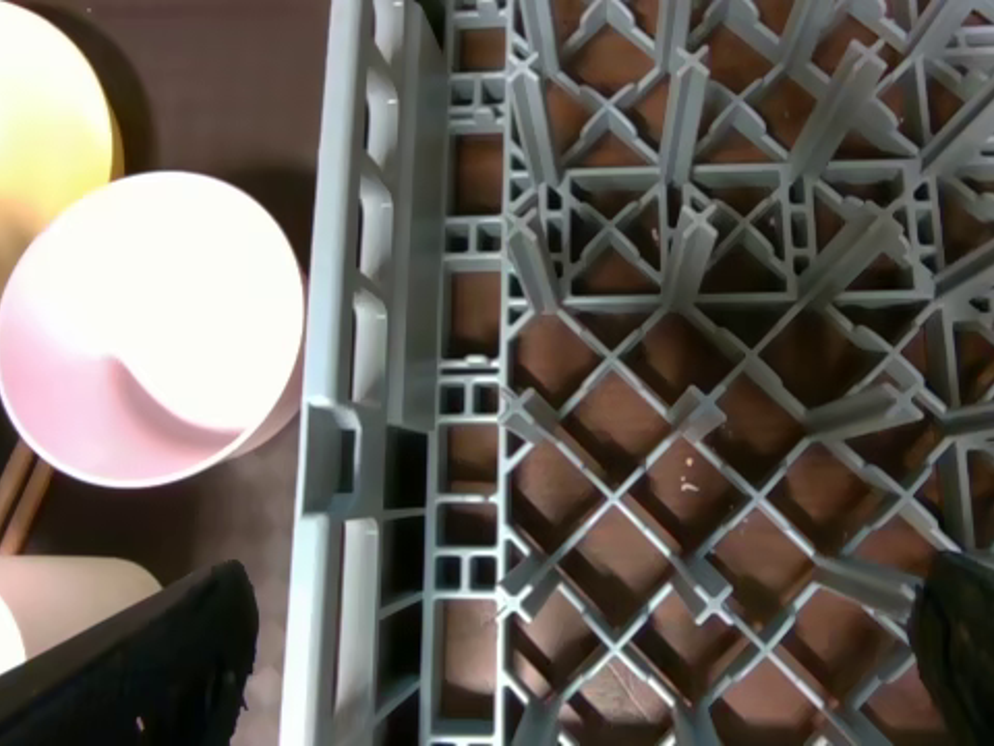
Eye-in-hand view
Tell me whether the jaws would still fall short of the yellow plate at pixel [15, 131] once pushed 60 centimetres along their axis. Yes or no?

no

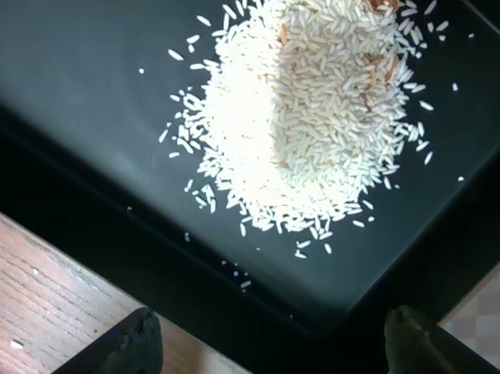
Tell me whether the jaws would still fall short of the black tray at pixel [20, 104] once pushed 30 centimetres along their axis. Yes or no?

no

